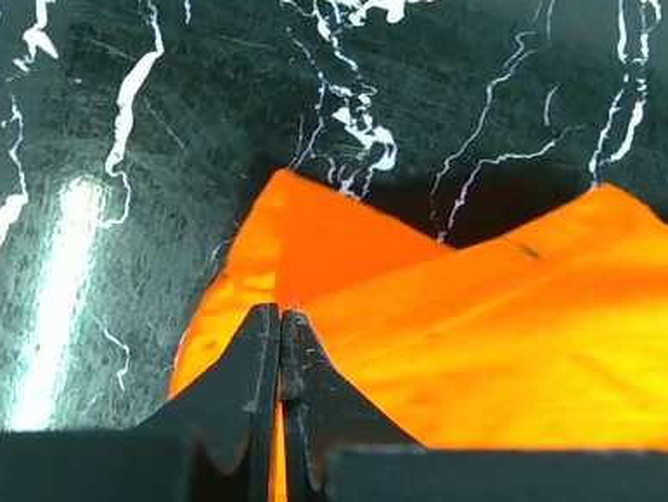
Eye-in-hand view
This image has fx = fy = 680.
Query: Need the closer of the spot at x=37, y=184 and the spot at x=616, y=300 to the camera.
Result: spot at x=37, y=184
Query: i need the depth for the spot at x=480, y=399
Use mm.
Result: 286
Query: How far away from the viewer does the spot at x=66, y=424 sit? Use mm.
Result: 260
Query: I'd like the distance from the camera to the spot at x=438, y=154. Use mm.
Result: 272
Query: What's the camera depth reading for the spot at x=90, y=274? Use mm.
Result: 252
Query: How far does the camera sit from the spot at x=366, y=345? Use mm.
Result: 267
